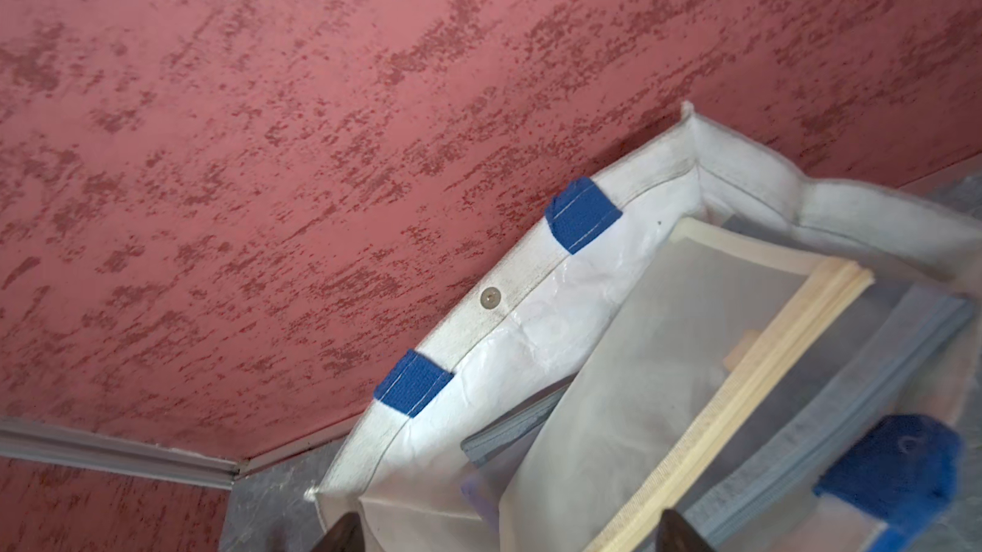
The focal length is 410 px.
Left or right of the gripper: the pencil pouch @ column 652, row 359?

Right.

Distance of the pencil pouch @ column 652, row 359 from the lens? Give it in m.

0.227 m.

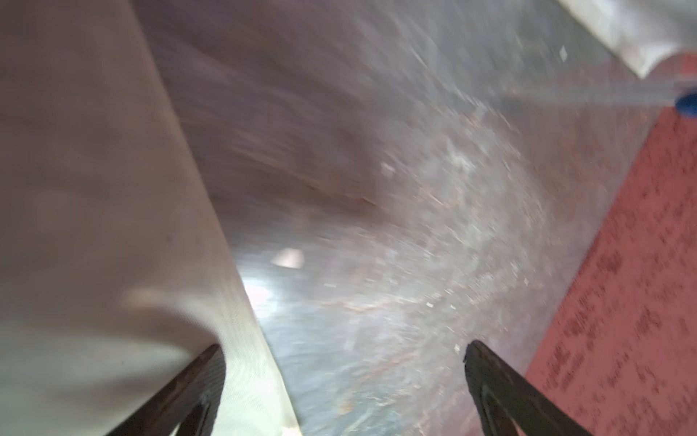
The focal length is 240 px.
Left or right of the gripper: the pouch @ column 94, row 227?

Left.

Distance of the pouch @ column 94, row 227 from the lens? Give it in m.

0.064 m.

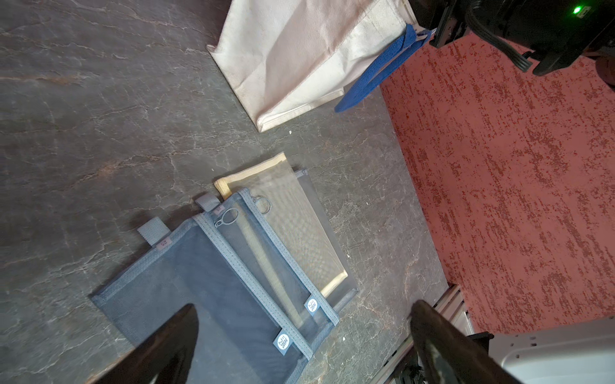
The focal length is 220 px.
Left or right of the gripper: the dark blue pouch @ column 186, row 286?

Left.

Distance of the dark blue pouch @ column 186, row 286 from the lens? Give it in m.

0.240 m.

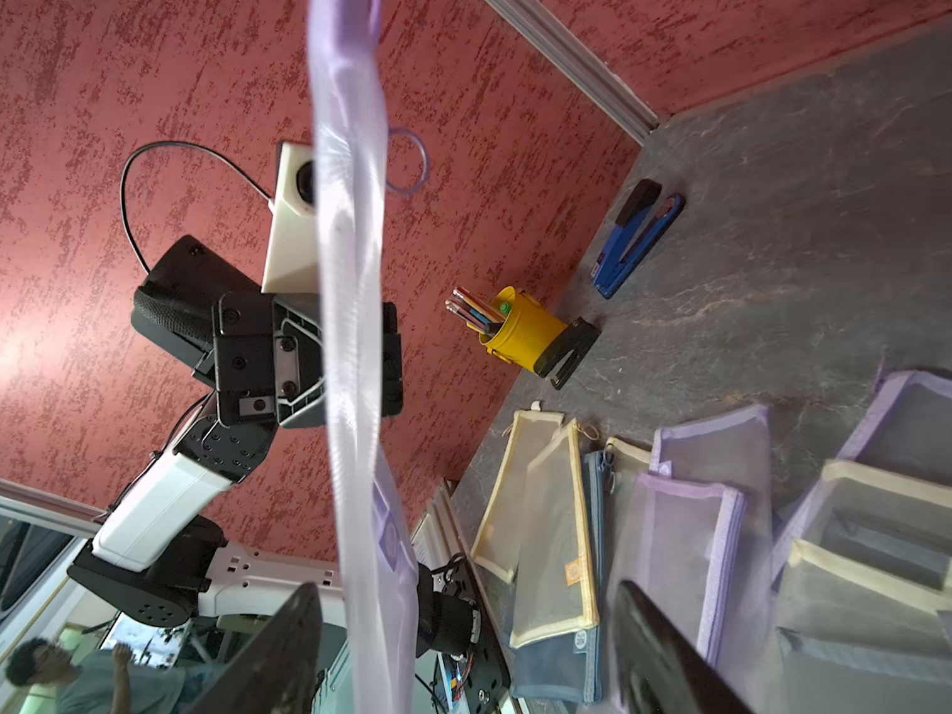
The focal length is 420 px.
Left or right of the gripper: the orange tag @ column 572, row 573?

Right.

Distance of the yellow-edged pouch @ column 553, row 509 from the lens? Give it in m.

0.497 m.

